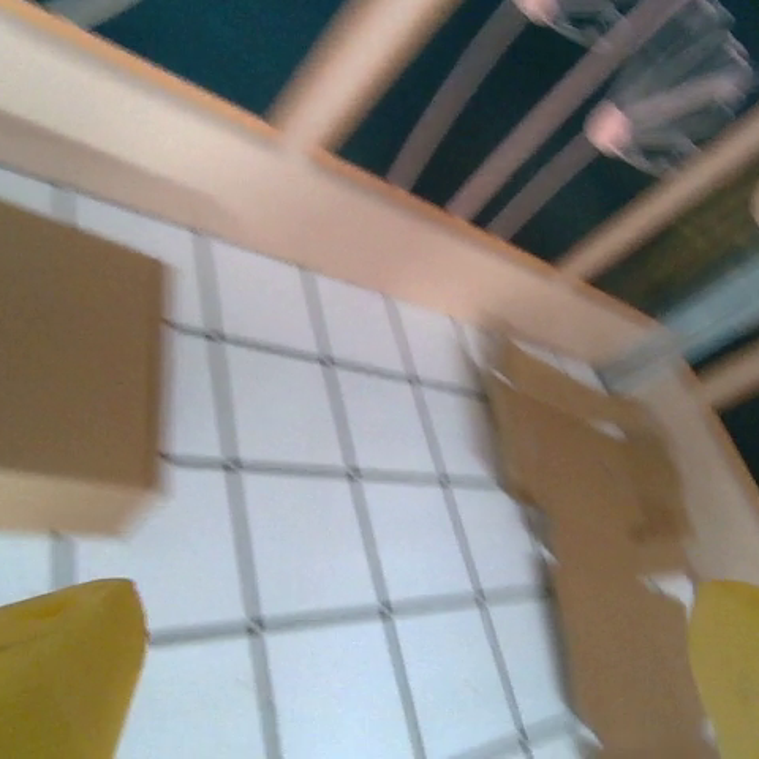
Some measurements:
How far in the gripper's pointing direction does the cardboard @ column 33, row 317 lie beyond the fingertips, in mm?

About 215 mm along the axis.

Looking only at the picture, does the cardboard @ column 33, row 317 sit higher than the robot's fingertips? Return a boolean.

True.

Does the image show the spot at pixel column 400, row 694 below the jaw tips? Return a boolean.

True.

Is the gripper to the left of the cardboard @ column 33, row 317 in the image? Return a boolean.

false

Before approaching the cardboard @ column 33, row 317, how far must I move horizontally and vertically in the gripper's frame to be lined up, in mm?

Shift 184 mm to the left and 33 mm down.

